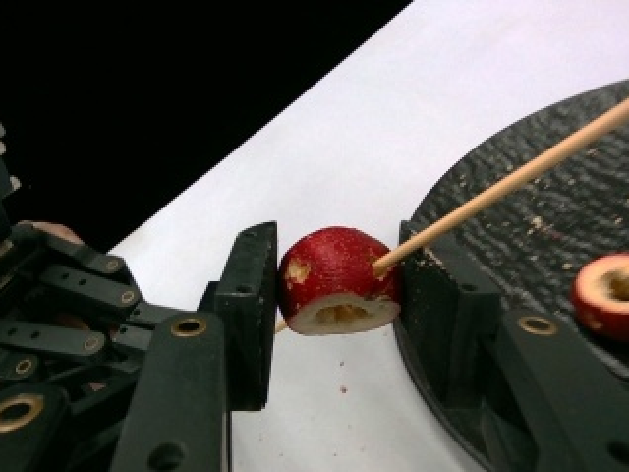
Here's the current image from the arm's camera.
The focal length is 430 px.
Report the point-to-point distance between point (423, 148) and point (183, 197). Use mm. No need to be exact.
Answer:
297mm
Checking: how far is point (315, 260) from my camera right now? Use mm. No need to be exact.
Answer:
90mm
camera to point (423, 148) distance pls
Use mm. No need to be exact.
Answer:
312mm
Work out how far point (443, 315) is from the camera's viewpoint. Use mm. No need to be exact.
Answer:
79mm
